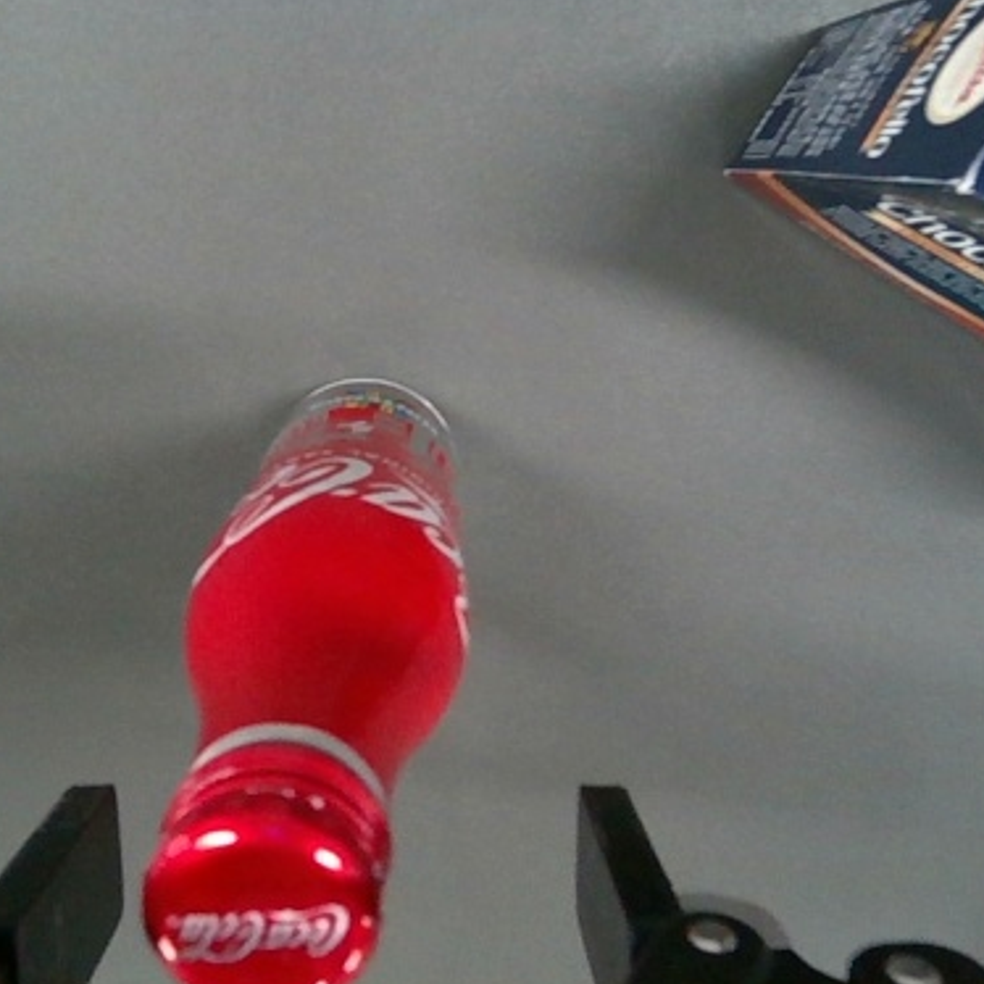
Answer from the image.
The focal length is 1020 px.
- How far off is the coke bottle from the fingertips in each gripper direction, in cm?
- left: 0.1 cm; up: 3.2 cm; forward: 1.3 cm
